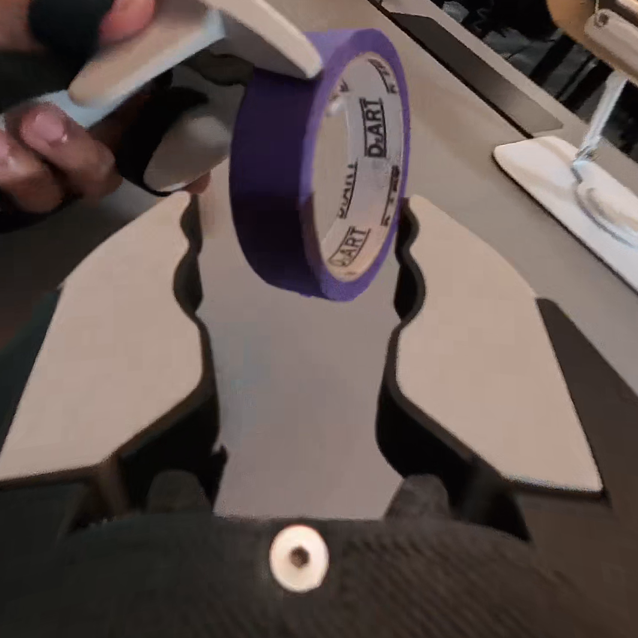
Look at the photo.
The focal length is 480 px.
- i need the depth for the spot at pixel 613,193
I need it in m. Roughly is fine. Digits only.
= 0.49
- i need the depth for the spot at pixel 547,311
I need it in m. Roughly is fine. Digits only.
= 0.09
- i need the depth for the spot at pixel 538,627
I need it in m. Roughly is fine. Digits only.
= 0.05
